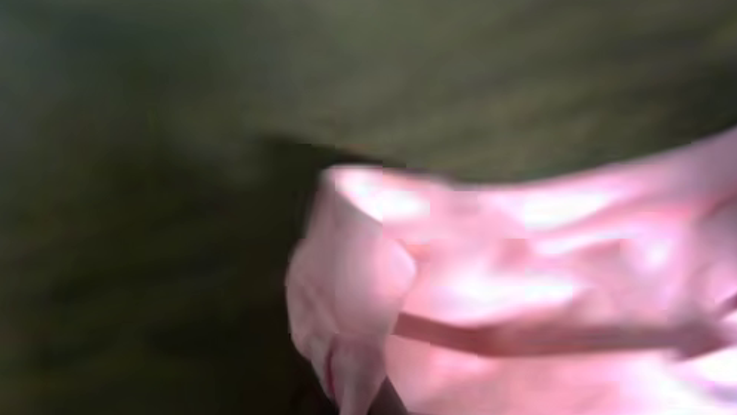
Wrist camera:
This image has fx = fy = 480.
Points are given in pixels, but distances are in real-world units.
- Work out how far the point at (39, 337) is from the point at (632, 30). Answer in a sentence.
- A straight line from the point at (39, 337) to the point at (632, 30) would be 8.7 inches long.
- Can you measure the point at (604, 68) to the point at (383, 340)? Answer in a sentence.
- The direct distance between the point at (604, 68) and the point at (383, 340) works out to 5.1 inches.
- Is the distance from the camera to the point at (604, 68) greater than the distance to the point at (383, 340)? (yes/no)
- Yes.
- So which is further, the point at (80, 82) or the point at (642, 60)? Answer in a sentence.
- Of the point at (80, 82) and the point at (642, 60), the more remote from the camera is the point at (642, 60).
- Nearer to camera: the point at (561, 101), or the point at (39, 337)? Answer in a sentence.
- Looking at the point at (561, 101) and the point at (39, 337), the camera sits closer to the point at (39, 337).
